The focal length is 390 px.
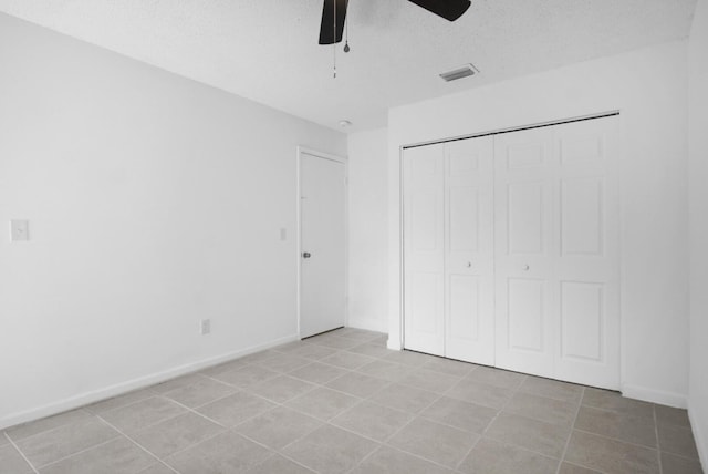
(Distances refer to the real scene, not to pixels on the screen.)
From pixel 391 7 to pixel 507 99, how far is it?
151cm

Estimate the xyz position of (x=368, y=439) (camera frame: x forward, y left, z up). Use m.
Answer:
(2.25, -0.09, -1.17)

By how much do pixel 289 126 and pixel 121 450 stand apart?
10.5ft

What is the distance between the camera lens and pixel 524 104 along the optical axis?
3.21 metres

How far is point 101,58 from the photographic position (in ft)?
9.09

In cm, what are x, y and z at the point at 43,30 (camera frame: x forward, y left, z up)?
(250, 199, 133)

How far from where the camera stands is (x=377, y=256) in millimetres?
4719

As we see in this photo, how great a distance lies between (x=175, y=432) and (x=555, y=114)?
3497mm

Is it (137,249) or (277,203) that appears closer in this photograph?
(137,249)

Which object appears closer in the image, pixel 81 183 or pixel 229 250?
pixel 81 183

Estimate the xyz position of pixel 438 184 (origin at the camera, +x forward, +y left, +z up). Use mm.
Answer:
(3719, -809, 502)

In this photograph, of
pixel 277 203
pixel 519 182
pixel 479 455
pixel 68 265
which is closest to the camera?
pixel 479 455

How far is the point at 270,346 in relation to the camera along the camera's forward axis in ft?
13.2

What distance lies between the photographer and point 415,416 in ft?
8.26

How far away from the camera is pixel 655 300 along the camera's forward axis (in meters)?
2.67

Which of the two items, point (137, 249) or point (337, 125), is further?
point (337, 125)

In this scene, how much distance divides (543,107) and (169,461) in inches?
138

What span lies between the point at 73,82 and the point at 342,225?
3011mm

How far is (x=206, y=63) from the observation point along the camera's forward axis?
3.00 m

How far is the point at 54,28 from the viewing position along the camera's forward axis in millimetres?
2512

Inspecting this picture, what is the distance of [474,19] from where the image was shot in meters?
2.38

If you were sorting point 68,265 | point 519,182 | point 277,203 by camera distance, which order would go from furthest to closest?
point 277,203 > point 519,182 > point 68,265

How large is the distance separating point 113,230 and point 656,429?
3.80 m
